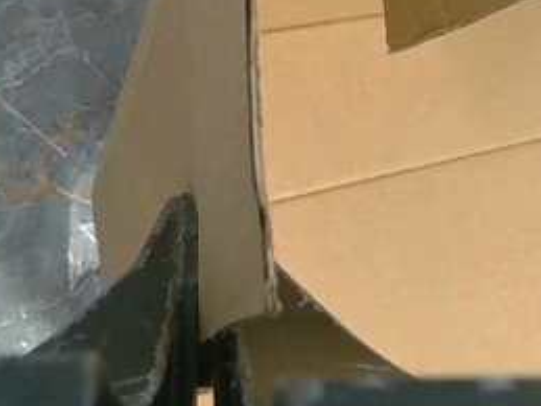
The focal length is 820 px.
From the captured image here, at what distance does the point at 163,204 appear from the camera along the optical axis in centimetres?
14.3

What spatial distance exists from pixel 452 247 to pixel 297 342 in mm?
226

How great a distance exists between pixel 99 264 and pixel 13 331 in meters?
0.032

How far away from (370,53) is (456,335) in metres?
0.107

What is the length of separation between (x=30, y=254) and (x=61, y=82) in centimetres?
5.3

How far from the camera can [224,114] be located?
0.358 ft

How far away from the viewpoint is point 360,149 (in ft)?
0.931

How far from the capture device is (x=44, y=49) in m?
0.243

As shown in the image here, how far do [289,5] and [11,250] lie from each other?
0.116 metres

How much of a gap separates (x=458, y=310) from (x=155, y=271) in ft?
0.715

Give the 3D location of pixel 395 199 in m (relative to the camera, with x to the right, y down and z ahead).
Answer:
(0.043, -0.002, 0.292)

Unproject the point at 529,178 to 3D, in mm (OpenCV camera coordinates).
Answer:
(99, -10, 322)

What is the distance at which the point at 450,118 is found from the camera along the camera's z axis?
300 mm

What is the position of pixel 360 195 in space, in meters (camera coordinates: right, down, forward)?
(0.030, -0.003, 0.285)

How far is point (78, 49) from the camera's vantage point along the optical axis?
9.76 inches

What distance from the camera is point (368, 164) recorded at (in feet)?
0.937

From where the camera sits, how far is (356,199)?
284 millimetres

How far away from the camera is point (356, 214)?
0.933 feet
